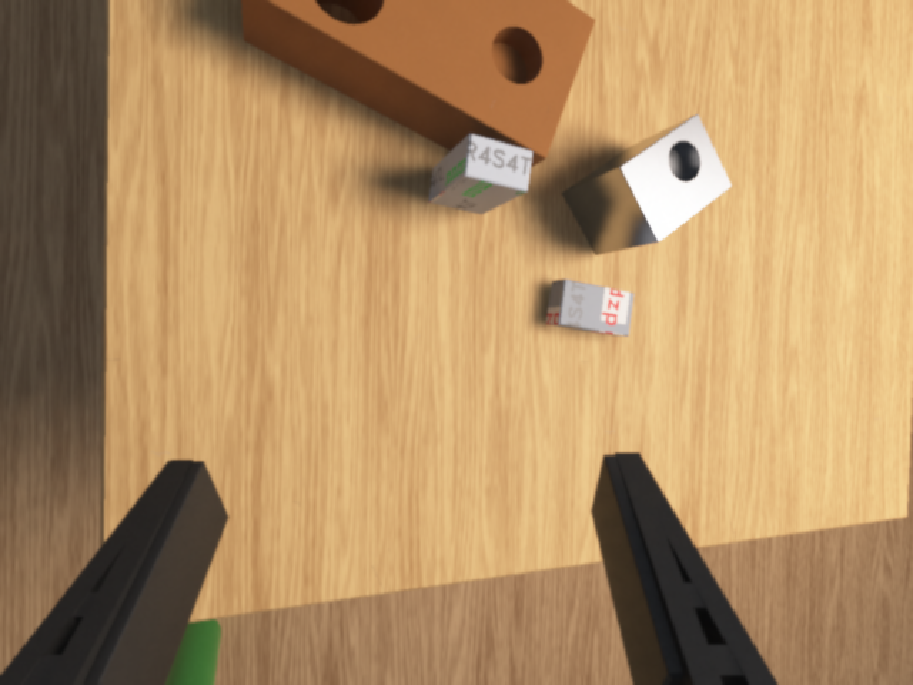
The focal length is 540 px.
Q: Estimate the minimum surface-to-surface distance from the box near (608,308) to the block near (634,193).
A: 0.02 m
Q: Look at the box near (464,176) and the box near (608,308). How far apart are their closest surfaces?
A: 0.06 m
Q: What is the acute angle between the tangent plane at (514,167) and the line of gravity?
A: 90 deg
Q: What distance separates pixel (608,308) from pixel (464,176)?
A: 0.14 m
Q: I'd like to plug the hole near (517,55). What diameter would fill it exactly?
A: 0.03 m
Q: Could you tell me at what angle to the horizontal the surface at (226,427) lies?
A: 0 deg
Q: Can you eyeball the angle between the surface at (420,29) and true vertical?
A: 90 deg
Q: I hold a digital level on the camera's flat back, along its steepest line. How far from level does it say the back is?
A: 20 deg
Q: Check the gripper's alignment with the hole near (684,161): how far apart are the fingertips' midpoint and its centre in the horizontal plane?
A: 0.24 m
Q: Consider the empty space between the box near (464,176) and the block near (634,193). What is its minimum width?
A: 0.05 m
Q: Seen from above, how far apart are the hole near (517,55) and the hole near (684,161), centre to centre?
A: 0.11 m
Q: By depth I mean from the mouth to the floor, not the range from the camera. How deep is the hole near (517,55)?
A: 0.02 m
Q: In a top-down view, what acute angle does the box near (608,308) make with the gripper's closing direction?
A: 10 deg
